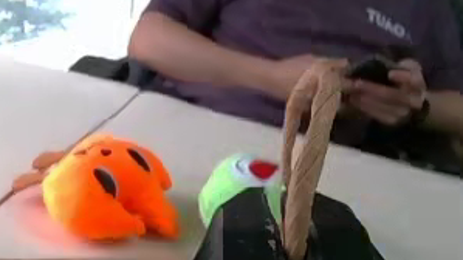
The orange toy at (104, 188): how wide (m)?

The width of the orange toy at (104, 188) is 0.09 m.

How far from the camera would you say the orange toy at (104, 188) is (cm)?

The orange toy at (104, 188) sits 38 cm from the camera.

